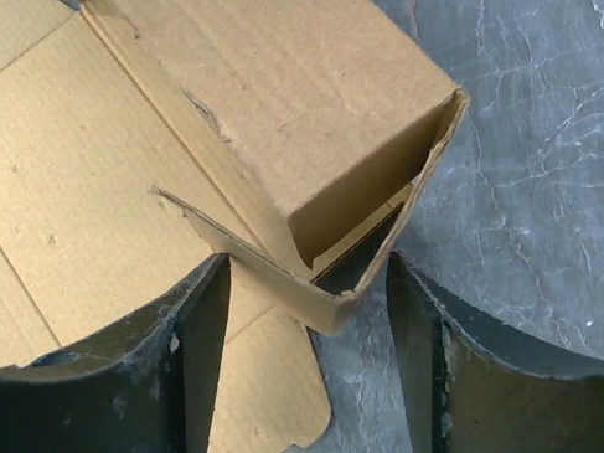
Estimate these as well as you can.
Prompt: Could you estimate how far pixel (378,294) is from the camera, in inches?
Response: ~7.4 inches

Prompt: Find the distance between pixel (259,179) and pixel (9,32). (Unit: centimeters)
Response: ~20.6 centimeters

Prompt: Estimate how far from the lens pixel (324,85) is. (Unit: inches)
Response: ~4.2 inches

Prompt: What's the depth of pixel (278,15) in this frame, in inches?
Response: ~4.5 inches

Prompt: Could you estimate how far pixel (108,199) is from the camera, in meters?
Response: ~0.212 meters

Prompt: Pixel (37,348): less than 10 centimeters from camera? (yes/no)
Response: no

